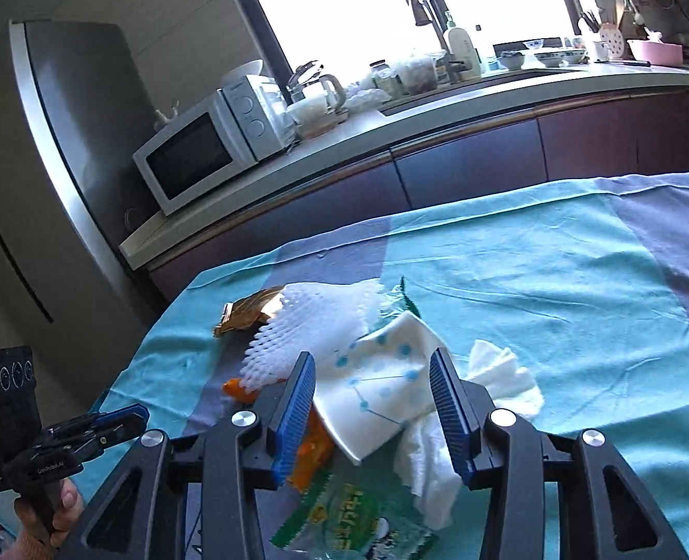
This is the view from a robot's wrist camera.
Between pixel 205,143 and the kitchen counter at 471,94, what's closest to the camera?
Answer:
The kitchen counter at 471,94
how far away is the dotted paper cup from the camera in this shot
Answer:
0.154 meters
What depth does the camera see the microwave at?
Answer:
0.796 meters
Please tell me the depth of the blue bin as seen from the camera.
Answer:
No blue bin in view
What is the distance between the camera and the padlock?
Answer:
Not visible
